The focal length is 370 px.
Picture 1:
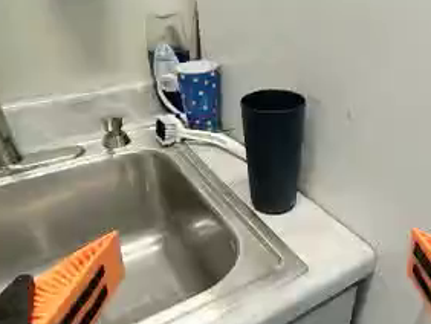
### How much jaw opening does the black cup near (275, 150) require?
Around 2.9 inches across.

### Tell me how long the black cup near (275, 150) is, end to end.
Best guess, 7.1 inches.

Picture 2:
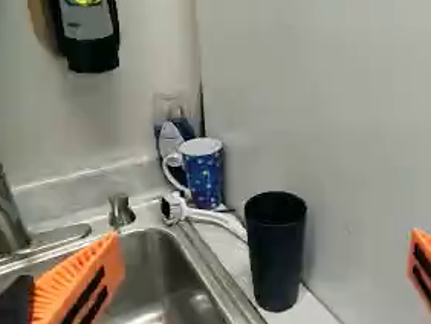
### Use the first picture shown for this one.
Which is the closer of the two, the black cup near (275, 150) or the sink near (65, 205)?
The black cup is in front.

